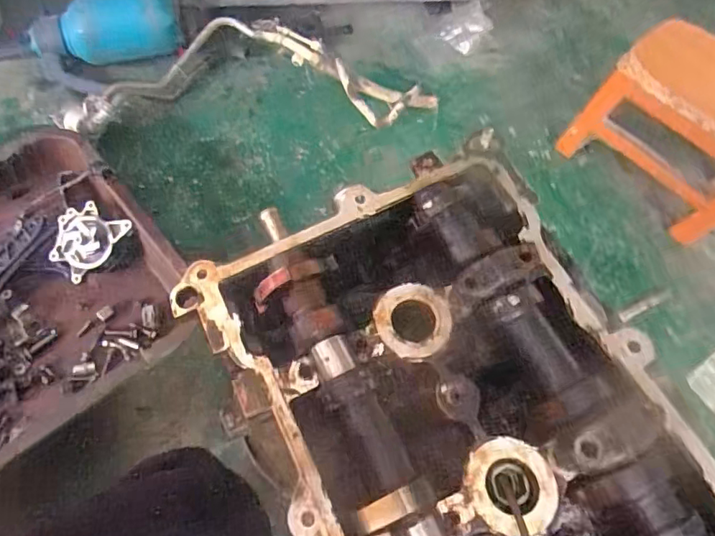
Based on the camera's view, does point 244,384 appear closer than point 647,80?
Yes

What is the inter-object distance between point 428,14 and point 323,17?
0.773 feet

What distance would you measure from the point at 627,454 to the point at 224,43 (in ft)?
3.207

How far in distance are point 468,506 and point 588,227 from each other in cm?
88.2

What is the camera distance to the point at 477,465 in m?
0.273

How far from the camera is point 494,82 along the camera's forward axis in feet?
3.893

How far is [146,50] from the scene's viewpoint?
924 mm

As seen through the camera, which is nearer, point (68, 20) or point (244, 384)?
point (244, 384)

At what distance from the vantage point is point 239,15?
1029 mm

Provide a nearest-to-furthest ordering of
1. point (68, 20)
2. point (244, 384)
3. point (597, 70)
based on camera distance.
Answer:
point (244, 384) → point (68, 20) → point (597, 70)

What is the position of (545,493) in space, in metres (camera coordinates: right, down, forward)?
(0.083, 0.101, 0.270)

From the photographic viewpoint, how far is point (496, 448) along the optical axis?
277mm

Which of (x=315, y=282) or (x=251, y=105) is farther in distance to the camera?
(x=251, y=105)

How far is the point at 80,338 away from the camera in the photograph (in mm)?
745

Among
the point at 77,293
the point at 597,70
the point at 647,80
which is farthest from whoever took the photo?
the point at 597,70

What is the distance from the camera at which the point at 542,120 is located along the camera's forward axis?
1175mm

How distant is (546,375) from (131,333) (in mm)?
636

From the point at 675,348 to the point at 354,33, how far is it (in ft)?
2.709

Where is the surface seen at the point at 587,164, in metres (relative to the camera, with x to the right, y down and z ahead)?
(0.445, -0.211, 1.098)

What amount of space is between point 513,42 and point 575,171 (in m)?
0.348

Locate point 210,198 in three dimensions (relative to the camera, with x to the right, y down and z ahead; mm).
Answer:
(-274, -130, 952)

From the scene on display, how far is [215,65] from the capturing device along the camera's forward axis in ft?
3.312

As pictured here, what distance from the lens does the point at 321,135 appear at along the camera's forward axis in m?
1.030
